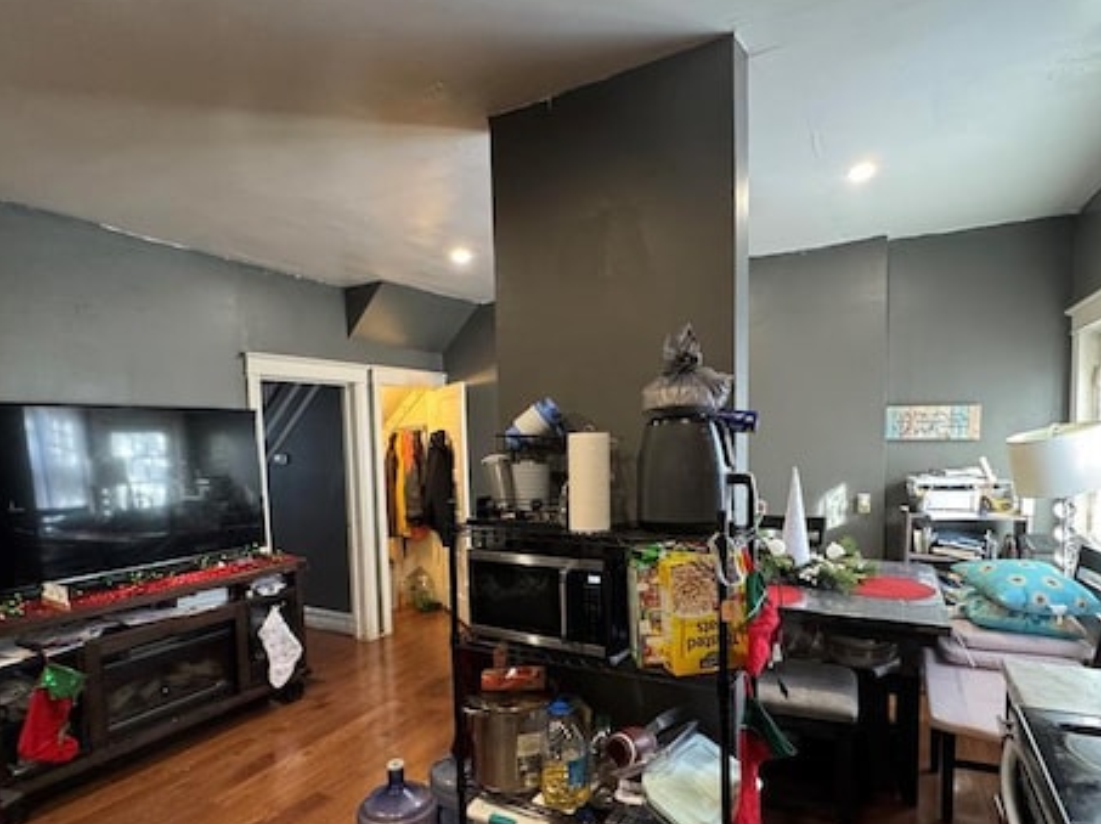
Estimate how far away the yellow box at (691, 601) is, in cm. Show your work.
Opposite edges: (687, 543), (687, 677)
Real size ≈ 31.2 cm
Size in pixels = 677 − 543 = 134 px
Focal length ≈ 620 px
Distance from the camera = focal length × real size / size in pixels = 620 × 31.2 / 134 = 144.4 cm
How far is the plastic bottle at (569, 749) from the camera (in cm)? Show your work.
Opposite edges: (569, 700), (562, 813)
Real size ≈ 30.2 cm
Size in pixels = √((569 − 562)² + (813 − 700)²) = 113 px
Distance from the camera = focal length × real size / size in pixels = 620 × 30.2 / 113 = 165.7 cm
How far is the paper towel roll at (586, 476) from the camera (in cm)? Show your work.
Opposite edges: (588, 431), (590, 534)
Real size ≈ 26.0 cm
Size in pixels = √((590 − 588)² + (534 − 431)²) = 103 px
Distance from the camera = focal length × real size / size in pixels = 620 × 26.0 / 103 = 156.5 cm
